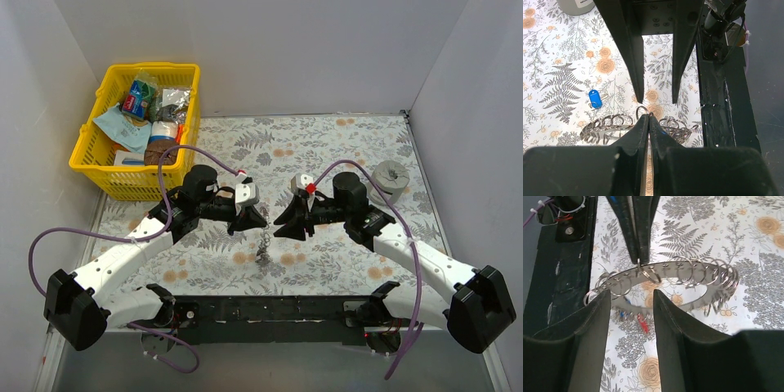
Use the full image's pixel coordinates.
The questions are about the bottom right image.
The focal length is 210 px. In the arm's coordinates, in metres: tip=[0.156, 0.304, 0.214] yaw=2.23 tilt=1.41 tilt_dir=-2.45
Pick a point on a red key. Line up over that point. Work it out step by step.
Red key: at (643, 324)
Where the gripper would land: (655, 344)
Gap right in the picture ≈ -0.017 m
Gap up in the picture ≈ 0.032 m
Picture right, in the arm's axes = (cos(yaw), sin(yaw)) = (cos(2.23), sin(2.23)) = (-0.612, 0.790)
Picture up, in the arm's axes = (-sin(yaw), cos(yaw)) = (-0.790, -0.612)
Move = gap right · picture right + gap up · picture up = -0.017 · (-0.612, 0.790) + 0.032 · (-0.790, -0.612) = (-0.015, -0.033) m
Target = tip + move = (0.156, 0.304) + (-0.015, -0.033) = (0.141, 0.271) m
Distance to move = √((-0.015)² + (-0.033)²) = 0.036 m
Lined up to begin with (within 0.02 m)? 0.036 ≥ 0.02, so no
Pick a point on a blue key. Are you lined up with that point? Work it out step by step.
Blue key: at (621, 315)
Where the gripper would land: (655, 344)
Gap right in the picture ≈ -0.054 m
Gap up in the picture ≈ 0.048 m
Picture right, in the arm's axes = (cos(yaw), sin(yaw)) = (cos(2.23), sin(2.23)) = (-0.612, 0.790)
Picture up, in the arm's axes = (-sin(yaw), cos(yaw)) = (-0.790, -0.612)
Move = gap right · picture right + gap up · picture up = -0.054 · (-0.612, 0.790) + 0.048 · (-0.790, -0.612) = (-0.005, -0.072) m
Target = tip + move = (0.156, 0.304) + (-0.005, -0.072) = (0.151, 0.232) m
Distance to move = √((-0.005)² + (-0.072)²) = 0.072 m
Lined up (within 0.02 m)? 0.072 ≥ 0.02, so no
